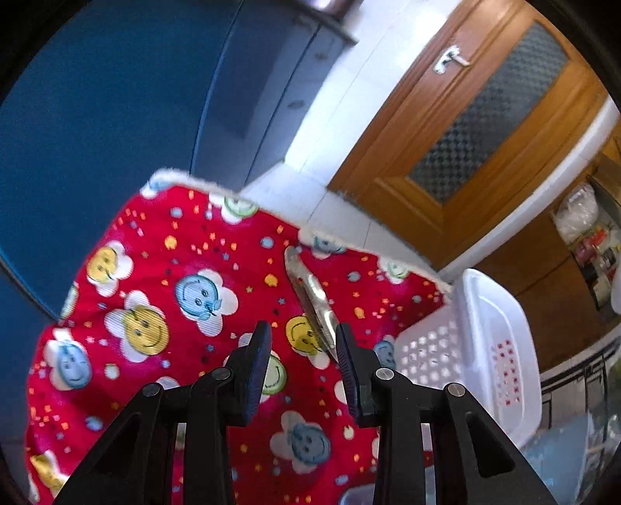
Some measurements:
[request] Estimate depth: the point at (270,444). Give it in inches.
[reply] 4.2
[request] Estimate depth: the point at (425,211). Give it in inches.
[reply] 45.8
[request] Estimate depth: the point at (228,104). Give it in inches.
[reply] 17.9
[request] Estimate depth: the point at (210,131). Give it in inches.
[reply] 18.7
